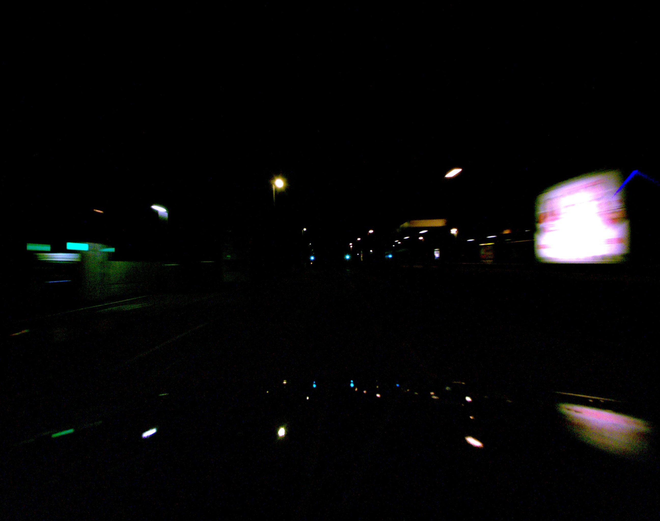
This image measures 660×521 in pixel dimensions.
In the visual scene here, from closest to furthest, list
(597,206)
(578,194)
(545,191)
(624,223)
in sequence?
(624,223) → (597,206) → (578,194) → (545,191)

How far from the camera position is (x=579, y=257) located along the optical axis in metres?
4.46

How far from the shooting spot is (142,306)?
27.8 ft

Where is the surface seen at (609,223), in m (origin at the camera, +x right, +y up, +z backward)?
(4.73, 0.68, -3.93)

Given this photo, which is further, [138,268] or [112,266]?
[138,268]

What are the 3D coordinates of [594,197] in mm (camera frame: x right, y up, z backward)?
(4719, 1179, -4159)

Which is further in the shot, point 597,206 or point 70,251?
point 70,251

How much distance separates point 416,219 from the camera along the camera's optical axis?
1391cm

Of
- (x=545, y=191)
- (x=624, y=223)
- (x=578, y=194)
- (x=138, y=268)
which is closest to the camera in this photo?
(x=624, y=223)

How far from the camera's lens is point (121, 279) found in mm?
10720

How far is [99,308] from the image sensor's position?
833 cm

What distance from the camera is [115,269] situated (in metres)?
10.6

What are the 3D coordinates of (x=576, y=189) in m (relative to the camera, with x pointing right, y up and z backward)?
(4.70, 1.42, -4.45)

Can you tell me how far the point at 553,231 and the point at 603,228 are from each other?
0.90m

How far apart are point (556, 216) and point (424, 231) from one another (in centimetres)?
1056

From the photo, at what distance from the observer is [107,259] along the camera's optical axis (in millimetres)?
8571

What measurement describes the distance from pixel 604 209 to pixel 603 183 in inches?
17.8

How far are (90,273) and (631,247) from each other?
1445 centimetres

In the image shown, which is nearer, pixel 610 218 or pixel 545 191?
pixel 610 218

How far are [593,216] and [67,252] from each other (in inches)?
564

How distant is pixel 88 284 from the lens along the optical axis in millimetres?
8352

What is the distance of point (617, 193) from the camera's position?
3.87 m

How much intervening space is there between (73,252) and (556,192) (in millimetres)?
13980
